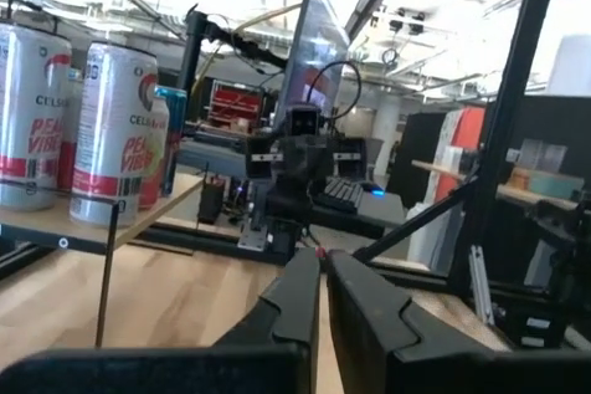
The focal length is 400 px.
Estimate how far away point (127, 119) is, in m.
0.335
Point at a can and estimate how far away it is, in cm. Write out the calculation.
Pixel: (30, 66)
Edges: (18, 208), (33, 29)
Span in pixels = √((33 − 18)² + (208 − 29)²) = 180 px
True span ≈ 14.9 cm
Distance = focal length × true span ÷ span in pixels = 400 × 14.9 ÷ 180 = 33.1 cm
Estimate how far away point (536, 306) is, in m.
0.789
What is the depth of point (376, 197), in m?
1.416
